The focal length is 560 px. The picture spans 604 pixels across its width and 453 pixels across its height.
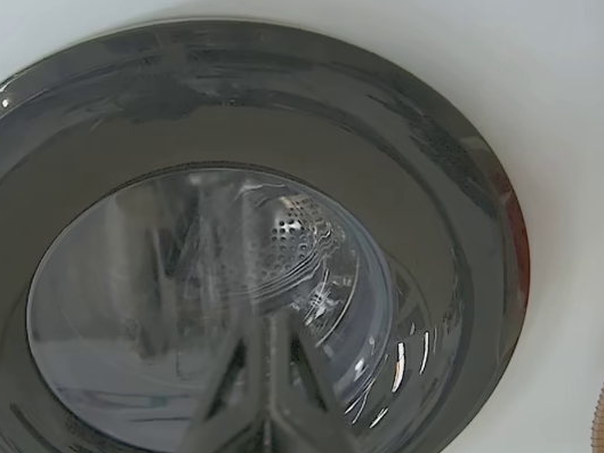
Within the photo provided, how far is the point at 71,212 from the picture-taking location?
37.3 cm

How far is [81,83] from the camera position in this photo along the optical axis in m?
0.329

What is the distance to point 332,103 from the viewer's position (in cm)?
36.6

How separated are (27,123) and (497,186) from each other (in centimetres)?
31.6

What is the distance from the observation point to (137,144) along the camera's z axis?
1.172 feet

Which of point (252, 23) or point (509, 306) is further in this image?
point (509, 306)

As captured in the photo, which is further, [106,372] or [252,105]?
[106,372]

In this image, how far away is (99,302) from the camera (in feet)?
1.481

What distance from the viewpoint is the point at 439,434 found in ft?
1.720

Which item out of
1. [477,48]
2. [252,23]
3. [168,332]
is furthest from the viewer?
[168,332]

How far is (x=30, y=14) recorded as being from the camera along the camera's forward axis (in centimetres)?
34.3

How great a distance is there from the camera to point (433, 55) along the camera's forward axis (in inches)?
15.98

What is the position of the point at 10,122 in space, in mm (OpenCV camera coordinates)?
(-173, -62, 328)

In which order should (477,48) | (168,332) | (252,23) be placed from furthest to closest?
(168,332), (477,48), (252,23)

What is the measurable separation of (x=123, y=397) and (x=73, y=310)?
109 mm

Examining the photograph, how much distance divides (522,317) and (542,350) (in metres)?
0.103

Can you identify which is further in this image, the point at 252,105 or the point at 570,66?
the point at 570,66

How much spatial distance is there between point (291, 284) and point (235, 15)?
22.5 centimetres

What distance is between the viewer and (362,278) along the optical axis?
47.4cm

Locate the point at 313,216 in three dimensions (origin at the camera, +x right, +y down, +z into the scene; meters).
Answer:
(0.009, -0.007, 0.456)

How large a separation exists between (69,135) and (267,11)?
0.146 meters

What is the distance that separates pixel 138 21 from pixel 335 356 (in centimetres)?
32.2

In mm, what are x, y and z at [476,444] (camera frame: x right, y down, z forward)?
(189, 237, 599)
